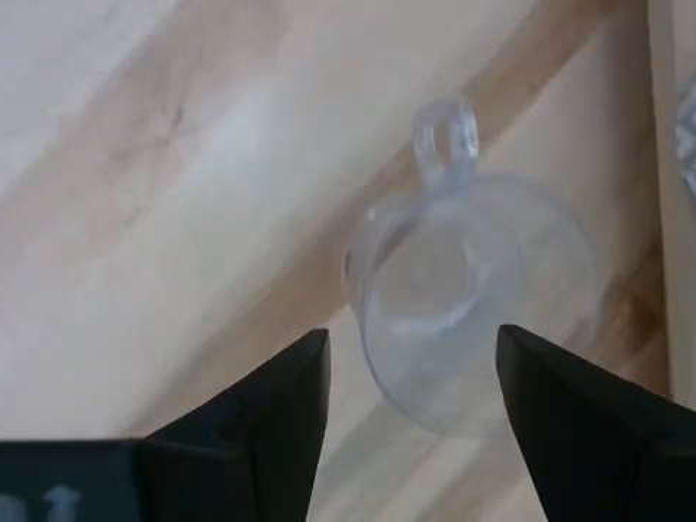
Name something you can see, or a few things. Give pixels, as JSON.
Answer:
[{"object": "clear glass", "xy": [470, 313]}]

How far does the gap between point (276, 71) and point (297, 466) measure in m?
0.162

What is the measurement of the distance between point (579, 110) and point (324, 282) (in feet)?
0.462

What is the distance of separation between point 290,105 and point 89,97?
7.8 cm

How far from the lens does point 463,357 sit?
0.222 m

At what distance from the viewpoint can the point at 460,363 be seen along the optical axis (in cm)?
22.2

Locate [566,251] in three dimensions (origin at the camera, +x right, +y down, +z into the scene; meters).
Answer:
(0.105, -0.004, 0.220)

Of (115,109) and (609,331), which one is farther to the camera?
(609,331)

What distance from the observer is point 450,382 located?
22.3cm

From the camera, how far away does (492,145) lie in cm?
20.9

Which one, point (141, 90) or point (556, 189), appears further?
point (556, 189)

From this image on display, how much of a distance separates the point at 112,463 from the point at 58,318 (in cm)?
19.1

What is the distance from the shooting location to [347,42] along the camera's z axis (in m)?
0.195

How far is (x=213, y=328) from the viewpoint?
0.674 ft

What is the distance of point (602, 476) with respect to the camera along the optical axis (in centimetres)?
6.4

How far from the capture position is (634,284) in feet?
0.746

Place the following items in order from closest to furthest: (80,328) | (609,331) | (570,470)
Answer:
(570,470) < (80,328) < (609,331)

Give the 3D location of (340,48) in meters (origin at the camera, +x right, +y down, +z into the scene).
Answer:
(-0.003, -0.088, 0.195)
